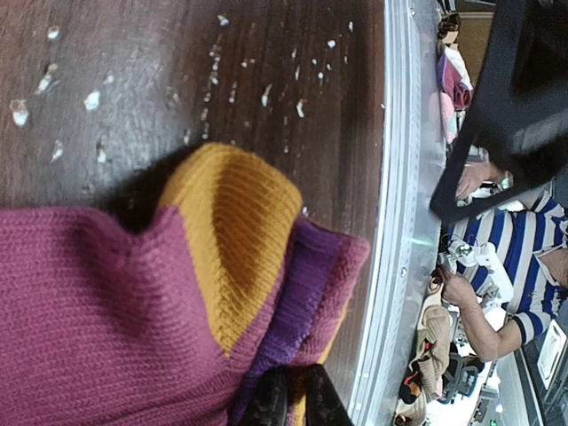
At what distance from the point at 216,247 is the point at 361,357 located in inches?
7.83

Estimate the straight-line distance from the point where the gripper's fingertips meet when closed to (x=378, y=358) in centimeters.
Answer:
21.4

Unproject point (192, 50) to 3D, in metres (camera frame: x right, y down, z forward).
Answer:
(-0.025, -0.043, 0.063)

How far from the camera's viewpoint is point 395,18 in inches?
8.50

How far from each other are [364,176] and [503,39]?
0.116 m

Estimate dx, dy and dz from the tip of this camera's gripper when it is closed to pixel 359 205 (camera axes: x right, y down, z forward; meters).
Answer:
(0.039, -0.063, 0.078)

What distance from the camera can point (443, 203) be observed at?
0.135m

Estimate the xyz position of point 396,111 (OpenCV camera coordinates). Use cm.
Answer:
(8.5, -9.0, 22.3)

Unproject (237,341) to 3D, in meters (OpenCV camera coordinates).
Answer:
(-0.014, 0.031, 0.073)

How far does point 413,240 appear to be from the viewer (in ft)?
1.049

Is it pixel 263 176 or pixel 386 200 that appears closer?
pixel 263 176

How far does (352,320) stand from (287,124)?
0.453ft

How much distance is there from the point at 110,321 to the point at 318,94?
0.111 metres

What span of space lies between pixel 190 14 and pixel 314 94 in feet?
0.215

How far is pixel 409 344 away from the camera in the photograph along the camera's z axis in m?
0.462

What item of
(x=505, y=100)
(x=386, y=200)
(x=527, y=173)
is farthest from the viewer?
(x=386, y=200)

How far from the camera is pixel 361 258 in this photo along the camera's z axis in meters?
0.085

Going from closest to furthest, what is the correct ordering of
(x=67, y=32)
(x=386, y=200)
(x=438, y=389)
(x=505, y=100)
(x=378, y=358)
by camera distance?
(x=67, y=32) < (x=505, y=100) < (x=386, y=200) < (x=378, y=358) < (x=438, y=389)

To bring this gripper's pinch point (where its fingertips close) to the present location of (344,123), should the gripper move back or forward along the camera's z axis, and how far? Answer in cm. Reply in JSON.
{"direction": "forward", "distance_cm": 4.9}

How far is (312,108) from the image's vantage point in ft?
0.378

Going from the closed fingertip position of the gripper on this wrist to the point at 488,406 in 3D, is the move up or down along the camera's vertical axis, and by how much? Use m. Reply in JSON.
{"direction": "down", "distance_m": 1.765}

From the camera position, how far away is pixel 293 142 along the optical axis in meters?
0.107

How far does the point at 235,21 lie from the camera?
7.3 centimetres

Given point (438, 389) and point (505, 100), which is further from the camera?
point (438, 389)

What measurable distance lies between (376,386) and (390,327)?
7.2 cm

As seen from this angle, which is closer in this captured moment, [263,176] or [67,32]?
[67,32]

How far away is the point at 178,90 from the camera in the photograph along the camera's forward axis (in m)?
0.063
